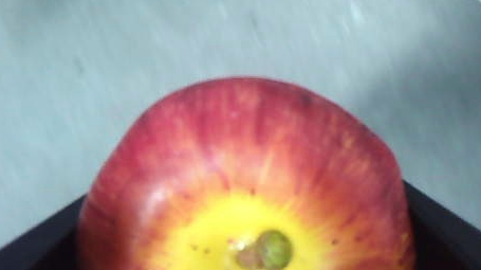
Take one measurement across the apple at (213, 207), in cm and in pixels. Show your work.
True size ≈ 6.2 cm
Opposite edges: (84, 207), (407, 207)
Size in the image = 407 − 84 = 323 px
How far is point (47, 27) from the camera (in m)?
0.325
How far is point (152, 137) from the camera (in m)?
0.084
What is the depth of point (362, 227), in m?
0.080
